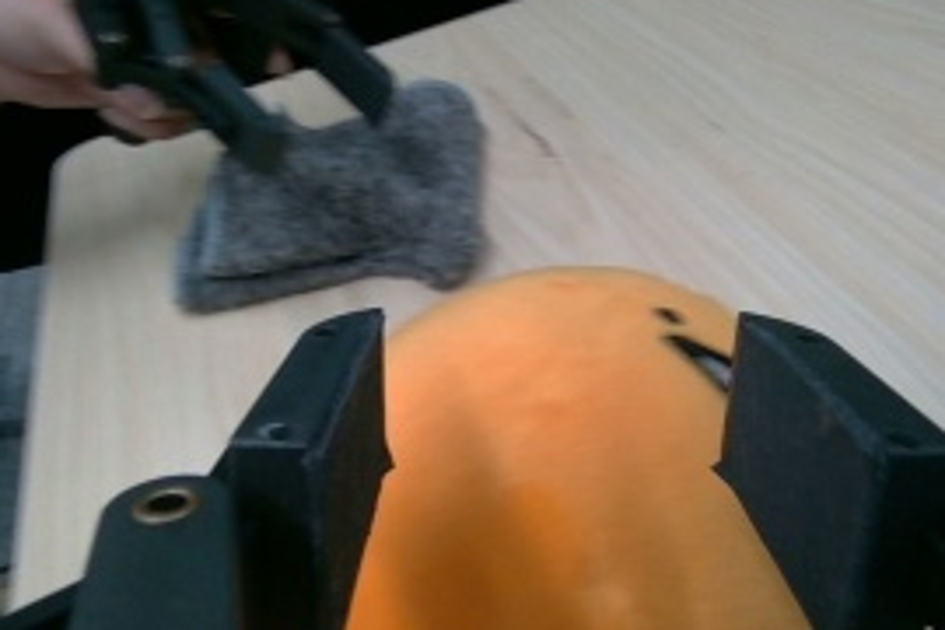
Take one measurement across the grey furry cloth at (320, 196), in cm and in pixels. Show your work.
True span ≈ 13.1 cm
Edge pixels: (199, 209), (477, 180)
Span in pixels = √((477 − 199)² + (209 − 180)²) = 280 px
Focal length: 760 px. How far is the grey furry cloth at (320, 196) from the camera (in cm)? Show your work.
Depth = focal length × true span ÷ span in pixels = 760 × 13.1 ÷ 280 = 35.6 cm
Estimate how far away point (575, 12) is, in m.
0.516
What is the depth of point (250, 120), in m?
0.268
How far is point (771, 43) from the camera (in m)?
0.441
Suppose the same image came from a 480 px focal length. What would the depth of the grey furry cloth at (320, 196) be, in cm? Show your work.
Depth = focal length × true span ÷ span in pixels = 480 × 13.1 ÷ 280 = 22.5 cm
